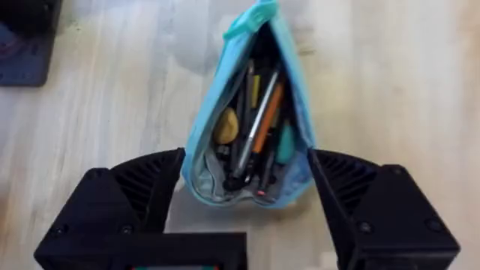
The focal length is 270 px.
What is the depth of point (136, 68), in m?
0.346
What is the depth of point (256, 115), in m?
0.299
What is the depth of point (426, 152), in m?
0.323
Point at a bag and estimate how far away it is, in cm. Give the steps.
Pixel: (259, 29)
Edge pixels: (205, 98), (308, 109)
Size in the image = sqrt((308 - 205)**2 + (109 - 98)**2) = 104 px
Physical size ~ 9.4 cm
Depth = focal length * physical size / size in the image = 270 * 9.4 / 104 = 24.4 cm
